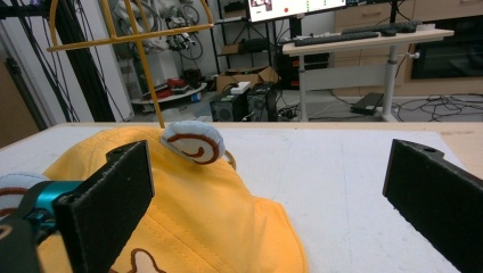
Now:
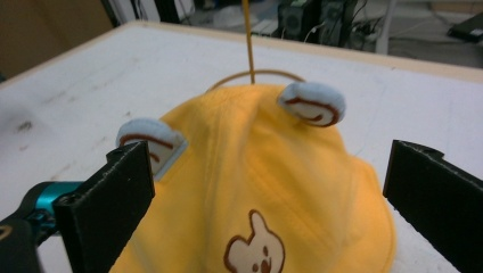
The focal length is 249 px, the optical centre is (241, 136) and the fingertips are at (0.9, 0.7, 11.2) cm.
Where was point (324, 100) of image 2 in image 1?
[197, 131]
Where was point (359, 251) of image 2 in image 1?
out of view
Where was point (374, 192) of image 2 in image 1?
[284, 227]
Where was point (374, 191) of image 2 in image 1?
[284, 226]
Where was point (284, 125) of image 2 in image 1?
[176, 167]
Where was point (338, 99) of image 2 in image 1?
[211, 129]
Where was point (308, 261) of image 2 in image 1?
out of view
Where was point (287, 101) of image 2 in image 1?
[169, 140]
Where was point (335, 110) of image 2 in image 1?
[211, 141]
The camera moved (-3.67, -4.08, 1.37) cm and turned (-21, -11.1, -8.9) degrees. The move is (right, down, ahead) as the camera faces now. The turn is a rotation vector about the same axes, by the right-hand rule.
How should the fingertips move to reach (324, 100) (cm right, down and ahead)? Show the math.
In image 1: (197, 131)
Lens distortion: small
Without the rotation = (197, 131) rotated by (21, 11.1, 8.9) degrees = (253, 32)
Parallax in x = 253 − 324 = -71 px
Pixels from centre = 253 − 241 = 12 px
Depth = (focal length × move right − pixels from centre × move ahead) ÷ parallax = (249 × (-3.67) − 12 × 1.37) ÷ (-71) = (-913.83 − 16.44) ÷ (-71) = -930.27 ÷ (-71) = 13.1 cm
Right of the camera = (x − centre x) × depth ÷ focal length = (324 − 241) × 13.1 ÷ 249 = 4.4 cm
Down from the camera = (y − centre y) × depth ÷ focal length = (100 − 136) × 13.1 ÷ 249 = -1.9 cm
From the fingertips = (right, down, depth) − fingertips = (4.4, -1.9, 13.1) − (0.9, 0.7, 11.2) = (3.5, -2.6, 1.9) cm
Would the fingertips close on that exact spot? no
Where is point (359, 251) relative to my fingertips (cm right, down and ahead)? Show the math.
In image 1: out of view, so can't triangulate
Depth ≈ 17.8 cm
Right of the camera ≈ 8.5 cm
Down from the camera ≈ 8.4 cm
From the fingertips = (right, down, depth) − fingertips = (8.5, 8.4, 17.8) − (0.9, 0.7, 11.2) = (7.6, 7.7, 6.6) cm
Would the fingertips close on that exact spot? no
